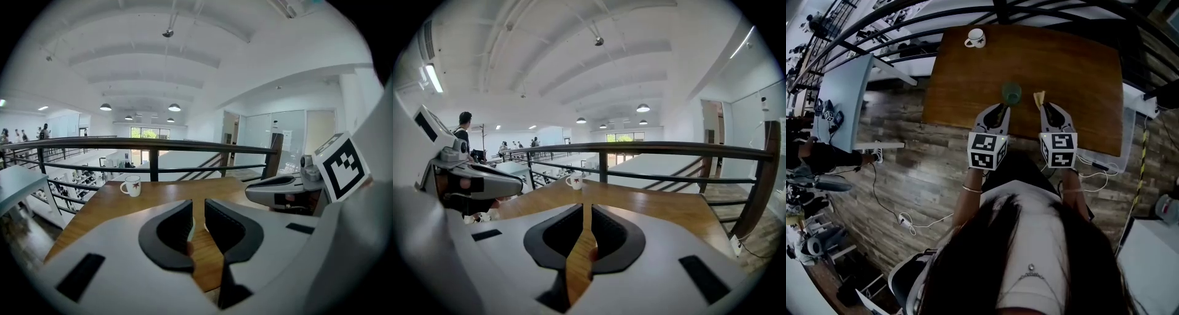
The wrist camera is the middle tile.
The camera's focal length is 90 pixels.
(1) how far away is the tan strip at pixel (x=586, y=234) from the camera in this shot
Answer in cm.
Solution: 25.9cm
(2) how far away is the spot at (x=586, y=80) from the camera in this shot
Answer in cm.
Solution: 282.6cm
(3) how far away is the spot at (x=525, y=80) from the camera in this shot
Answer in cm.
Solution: 230.6cm
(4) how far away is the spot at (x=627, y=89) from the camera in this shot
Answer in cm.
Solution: 314.1cm
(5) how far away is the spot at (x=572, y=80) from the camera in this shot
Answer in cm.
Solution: 278.8cm
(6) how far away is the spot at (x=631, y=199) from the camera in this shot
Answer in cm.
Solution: 42.8cm
